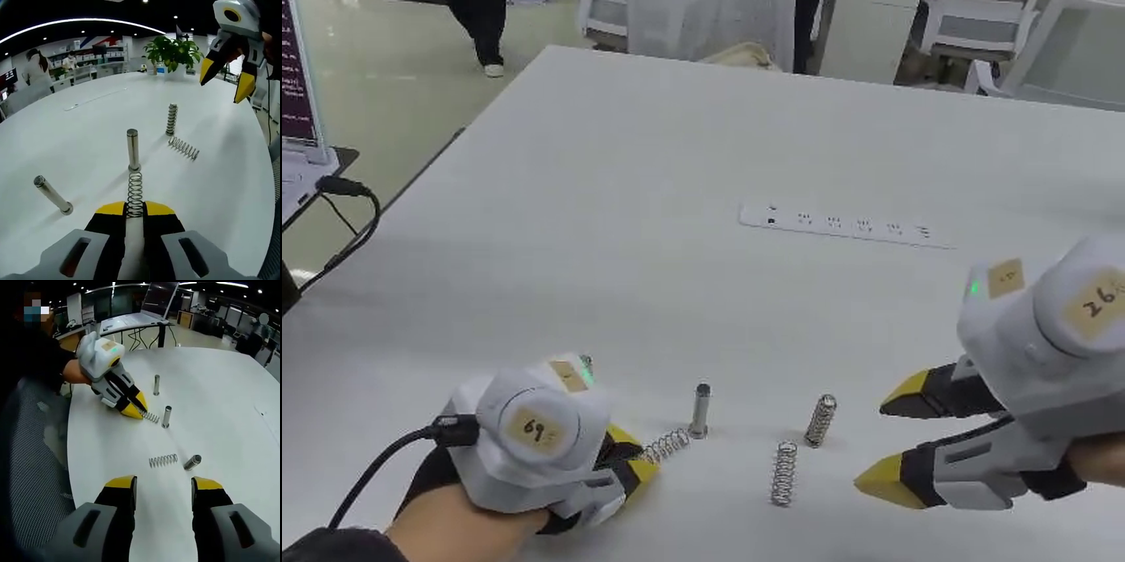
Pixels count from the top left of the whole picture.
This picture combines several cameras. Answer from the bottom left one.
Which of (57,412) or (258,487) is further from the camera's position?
(57,412)

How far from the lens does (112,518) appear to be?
0.171ft

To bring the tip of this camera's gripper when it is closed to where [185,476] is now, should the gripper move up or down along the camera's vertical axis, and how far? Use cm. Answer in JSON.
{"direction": "down", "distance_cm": 3.8}

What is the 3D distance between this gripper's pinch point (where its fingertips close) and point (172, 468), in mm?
101

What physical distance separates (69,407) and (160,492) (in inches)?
13.21

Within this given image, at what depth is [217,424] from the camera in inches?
10.19

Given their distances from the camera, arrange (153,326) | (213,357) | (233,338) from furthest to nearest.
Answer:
(233,338)
(213,357)
(153,326)

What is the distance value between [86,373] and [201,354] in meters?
0.542

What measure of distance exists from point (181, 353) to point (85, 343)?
468mm

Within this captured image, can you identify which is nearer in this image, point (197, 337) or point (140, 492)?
point (140, 492)

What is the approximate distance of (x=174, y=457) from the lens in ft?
0.737

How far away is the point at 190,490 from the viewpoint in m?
0.186

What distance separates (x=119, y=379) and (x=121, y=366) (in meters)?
0.030

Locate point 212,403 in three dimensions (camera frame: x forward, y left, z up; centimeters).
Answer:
(29.9, -19.8, 5.3)

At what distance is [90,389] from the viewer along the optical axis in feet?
1.178

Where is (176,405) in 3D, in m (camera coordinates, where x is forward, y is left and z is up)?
(0.301, -0.091, 0.043)

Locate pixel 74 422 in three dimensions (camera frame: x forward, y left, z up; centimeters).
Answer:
(29.2, 17.3, -0.1)

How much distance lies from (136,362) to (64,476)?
0.434 meters

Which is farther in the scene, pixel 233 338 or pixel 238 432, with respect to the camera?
pixel 233 338

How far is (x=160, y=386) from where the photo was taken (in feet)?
1.133

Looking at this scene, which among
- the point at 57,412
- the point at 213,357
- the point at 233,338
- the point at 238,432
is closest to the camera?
the point at 238,432

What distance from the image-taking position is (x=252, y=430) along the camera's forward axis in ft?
0.786

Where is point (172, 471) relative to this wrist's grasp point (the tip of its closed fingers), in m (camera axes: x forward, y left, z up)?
(0.089, -0.033, -0.029)

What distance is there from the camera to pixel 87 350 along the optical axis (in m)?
0.154

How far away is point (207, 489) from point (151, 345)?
9.715 feet

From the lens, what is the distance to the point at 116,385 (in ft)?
0.890

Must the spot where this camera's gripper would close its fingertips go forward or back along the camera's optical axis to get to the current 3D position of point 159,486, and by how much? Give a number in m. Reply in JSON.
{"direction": "forward", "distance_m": 0.076}
